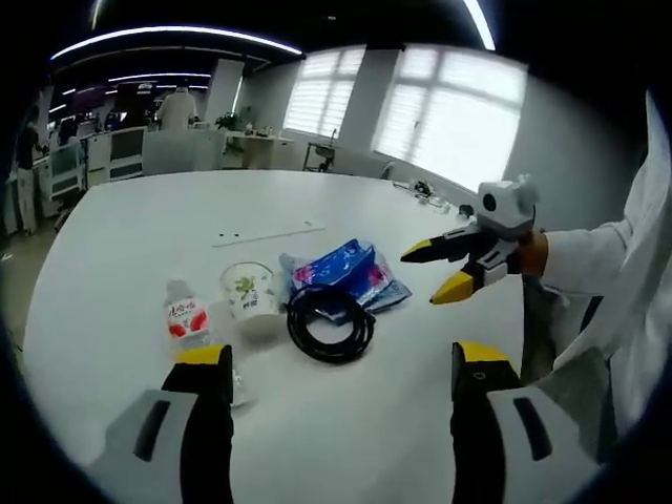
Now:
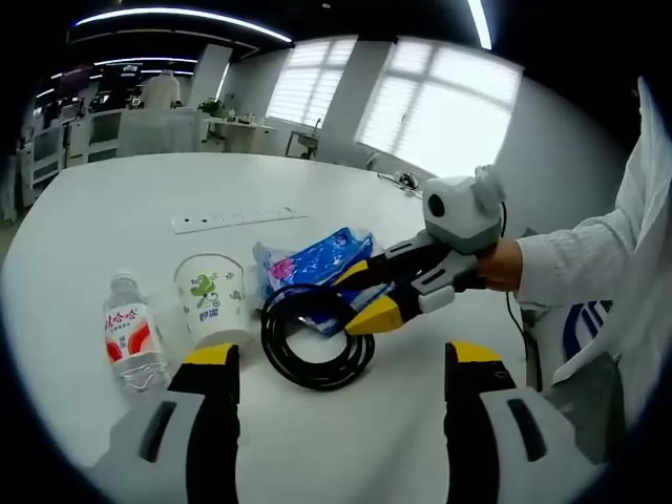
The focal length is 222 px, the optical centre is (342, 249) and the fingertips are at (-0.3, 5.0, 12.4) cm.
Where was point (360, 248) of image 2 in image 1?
[365, 256]
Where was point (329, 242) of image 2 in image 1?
[340, 251]
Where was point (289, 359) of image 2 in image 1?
[308, 339]
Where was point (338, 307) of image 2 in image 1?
[346, 302]
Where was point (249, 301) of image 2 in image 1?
[278, 297]
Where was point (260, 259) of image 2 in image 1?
[285, 266]
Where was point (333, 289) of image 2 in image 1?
[342, 288]
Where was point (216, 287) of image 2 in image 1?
[255, 285]
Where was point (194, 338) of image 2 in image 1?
[238, 322]
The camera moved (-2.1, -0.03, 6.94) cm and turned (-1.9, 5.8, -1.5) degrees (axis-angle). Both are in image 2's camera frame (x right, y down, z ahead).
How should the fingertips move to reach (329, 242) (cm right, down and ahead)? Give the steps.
In image 1: (340, 251)
Lens distortion: too large to triangulate
Estimated depth ~ 30.6 cm
Right of the camera = (x - centre x) * depth / focal length = (329 - 342) * 30.6 / 222 = -1.8 cm
Down from the camera = (y - centre y) * depth / focal length = (242 - 249) * 30.6 / 222 = -1.0 cm
From the fingertips = (right, down, depth) - fingertips = (-1.8, -1.0, 30.6) - (-0.3, 5.0, 12.4) = (-1.5, -6.0, 18.2) cm
Would closing now pinch that exact spot? no
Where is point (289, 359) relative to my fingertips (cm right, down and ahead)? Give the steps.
In image 1: (308, 339)
Lens distortion: too large to triangulate
Estimated depth ~ 17.6 cm
Right of the camera ~ -4.7 cm
Down from the camera ~ 9.7 cm
From the fingertips = (right, down, depth) - fingertips = (-4.7, 9.7, 17.6) - (-0.3, 5.0, 12.4) = (-4.4, 4.7, 5.2) cm
Would closing now pinch that exact spot? no
